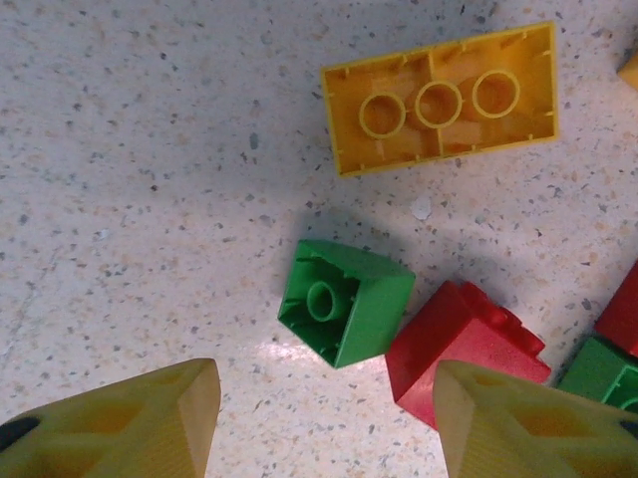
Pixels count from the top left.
<question>How far forward along the gripper's axis does the red brick seen at (461, 344) sit relative to the gripper's fingertips, in centimetres? Leave out the unit.</question>
<answer>2.3</answer>
<question>For alignment with the tilted green brick seen at (344, 299), what lateral step should the arm take, in centimetres? Leave out the unit. Positive means right.</question>
<answer>0.6</answer>
<question>By how much, and which way, is the red brick seen at (461, 344) off to the side of the gripper, in centimetres? Leave out the unit. Positive means right.</question>
<answer>4.1</answer>
<question>The tilted green brick seen at (344, 299): how far in front of the fingers, along the direction the hand points, in centimetres? Leave out the unit.</question>
<answer>3.4</answer>
